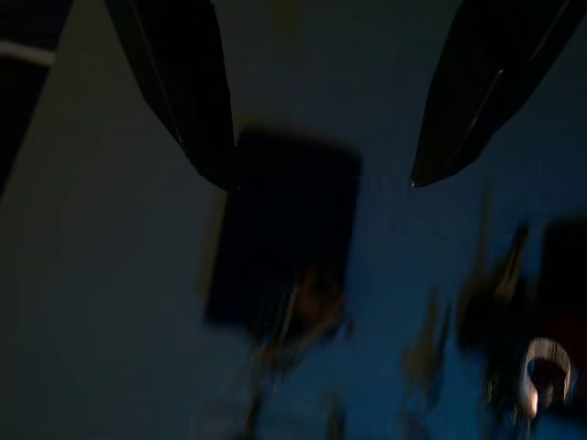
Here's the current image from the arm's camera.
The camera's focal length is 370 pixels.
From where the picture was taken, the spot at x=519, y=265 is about 19.0 cm away.
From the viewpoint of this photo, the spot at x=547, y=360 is 16.9 cm away.
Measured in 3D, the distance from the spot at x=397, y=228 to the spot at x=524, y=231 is 7.0 cm.
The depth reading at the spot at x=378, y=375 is 18.7 cm.
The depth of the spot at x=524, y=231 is 19.8 cm.
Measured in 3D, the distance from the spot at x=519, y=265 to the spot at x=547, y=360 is 4.8 cm.
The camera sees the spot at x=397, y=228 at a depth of 19.8 cm.
